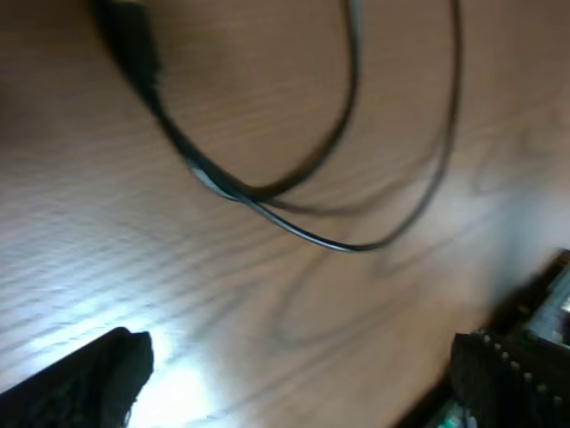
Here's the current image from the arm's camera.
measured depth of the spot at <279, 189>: 223mm
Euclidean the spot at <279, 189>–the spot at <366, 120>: 81mm
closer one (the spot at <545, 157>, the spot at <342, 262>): the spot at <342, 262>
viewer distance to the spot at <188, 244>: 197mm
